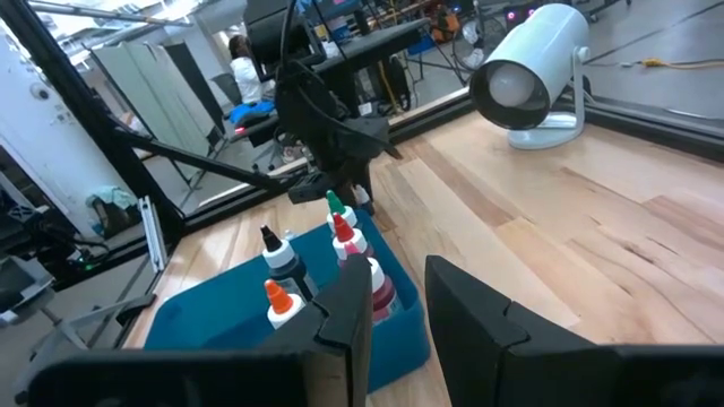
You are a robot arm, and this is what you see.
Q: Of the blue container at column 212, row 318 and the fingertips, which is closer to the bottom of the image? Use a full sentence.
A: The blue container at column 212, row 318 is closer to the bottom edge than the fingertips.
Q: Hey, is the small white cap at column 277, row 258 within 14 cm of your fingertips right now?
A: No
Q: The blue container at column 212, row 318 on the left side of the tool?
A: Yes
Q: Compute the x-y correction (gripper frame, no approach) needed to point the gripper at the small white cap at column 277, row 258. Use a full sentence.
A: The sideways and vertical offset from the gripper's axis to the small white cap at column 277, row 258 is 91 mm to the left and 110 mm down.
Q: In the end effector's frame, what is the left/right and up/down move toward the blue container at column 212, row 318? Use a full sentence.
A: In the tool frame, pointing the fingers straight at the blue container at column 212, row 318 calls for a shift of 186 mm to the left and 215 mm down.
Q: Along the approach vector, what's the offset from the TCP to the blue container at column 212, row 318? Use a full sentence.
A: Depth-wise, along the approach, the blue container at column 212, row 318 lies in front of the fingers by 256 mm.
